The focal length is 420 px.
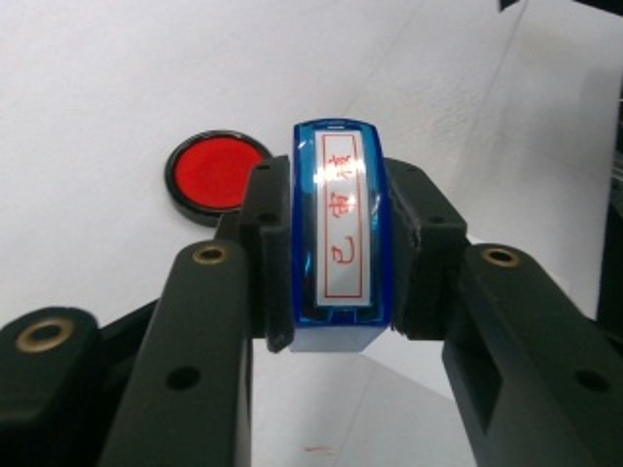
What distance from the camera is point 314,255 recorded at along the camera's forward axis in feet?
0.318

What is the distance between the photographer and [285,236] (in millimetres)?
86

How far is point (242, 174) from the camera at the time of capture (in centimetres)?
25.9

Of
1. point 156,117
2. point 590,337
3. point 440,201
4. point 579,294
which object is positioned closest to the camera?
point 590,337

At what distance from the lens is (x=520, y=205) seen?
0.294 m

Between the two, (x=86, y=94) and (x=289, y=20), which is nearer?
(x=86, y=94)

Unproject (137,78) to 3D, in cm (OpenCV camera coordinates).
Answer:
(-12.9, -11.5, 30.8)

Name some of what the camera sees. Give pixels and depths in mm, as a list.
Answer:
- stamp [339, 234]: 98 mm

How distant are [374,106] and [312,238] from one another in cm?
25.5

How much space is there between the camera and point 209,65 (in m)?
0.325

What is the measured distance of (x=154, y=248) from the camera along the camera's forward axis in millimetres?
237

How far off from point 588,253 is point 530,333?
0.266 metres

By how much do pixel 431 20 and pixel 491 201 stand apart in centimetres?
21.1

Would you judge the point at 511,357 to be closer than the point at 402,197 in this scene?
Yes

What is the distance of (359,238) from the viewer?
0.098 meters

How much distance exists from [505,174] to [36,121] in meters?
0.327

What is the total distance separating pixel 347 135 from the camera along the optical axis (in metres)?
0.108

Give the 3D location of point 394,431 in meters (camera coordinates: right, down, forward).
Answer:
(0.040, 0.095, 0.204)
